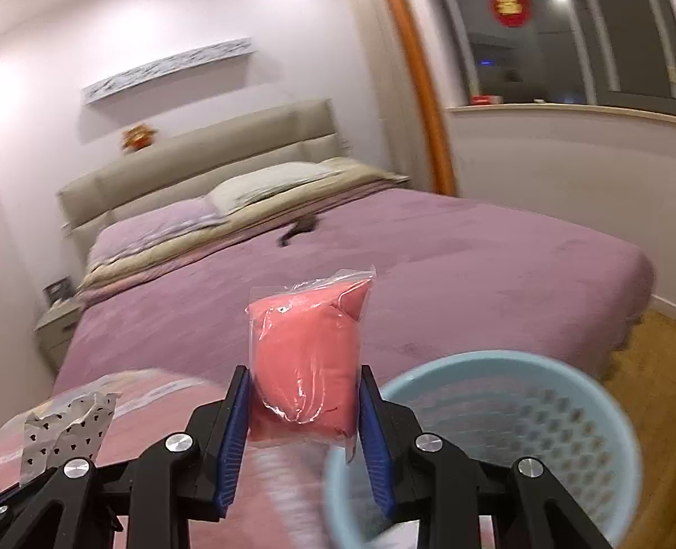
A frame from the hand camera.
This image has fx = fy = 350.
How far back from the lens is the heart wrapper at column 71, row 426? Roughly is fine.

about 0.31 meters

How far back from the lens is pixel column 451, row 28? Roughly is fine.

about 1.76 meters

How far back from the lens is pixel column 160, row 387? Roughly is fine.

about 0.35 meters

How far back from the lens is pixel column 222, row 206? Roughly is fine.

about 1.64 meters

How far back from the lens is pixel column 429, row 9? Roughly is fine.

about 1.69 meters

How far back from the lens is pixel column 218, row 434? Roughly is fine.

about 0.08 meters

